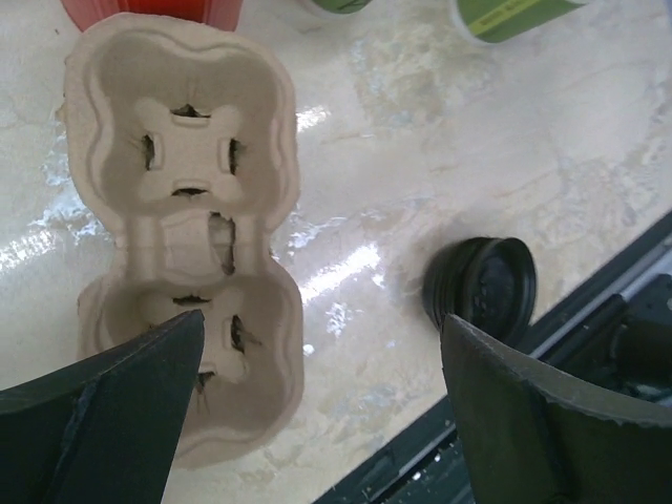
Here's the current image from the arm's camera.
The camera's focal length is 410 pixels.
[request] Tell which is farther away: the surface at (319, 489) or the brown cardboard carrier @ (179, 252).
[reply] the surface at (319, 489)
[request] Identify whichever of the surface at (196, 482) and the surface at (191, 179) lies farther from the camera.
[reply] the surface at (196, 482)
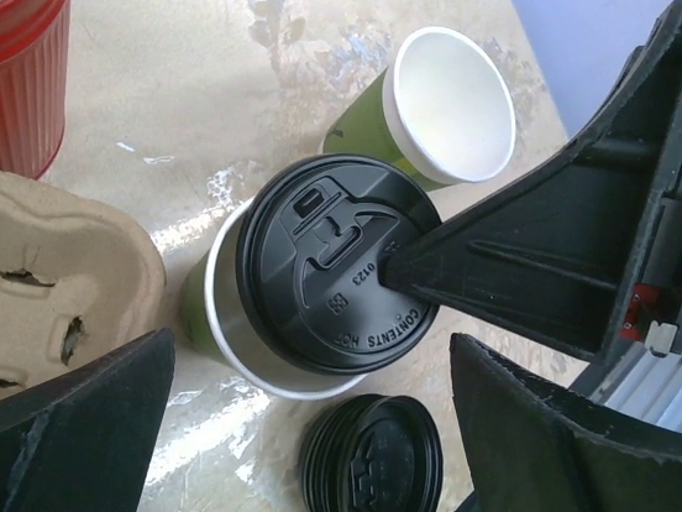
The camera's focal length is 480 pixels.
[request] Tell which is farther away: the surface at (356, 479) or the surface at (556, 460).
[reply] the surface at (356, 479)
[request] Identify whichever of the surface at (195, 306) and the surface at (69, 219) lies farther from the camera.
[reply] the surface at (195, 306)
